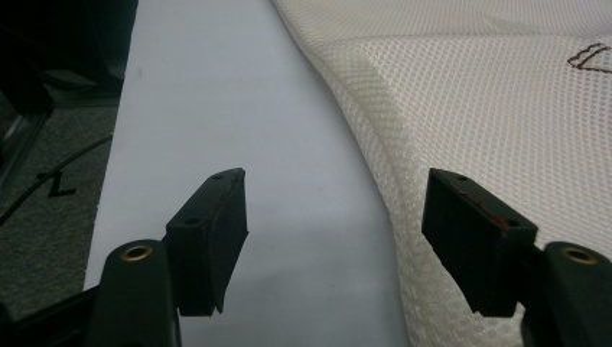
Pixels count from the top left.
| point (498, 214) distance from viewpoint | 7.1 centimetres |
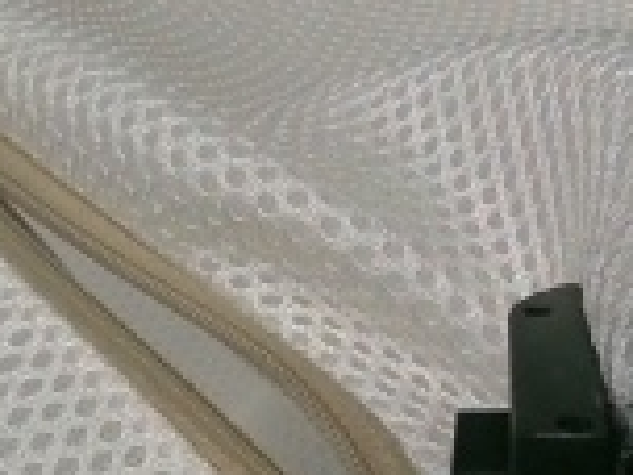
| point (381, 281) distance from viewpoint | 12.0 centimetres |
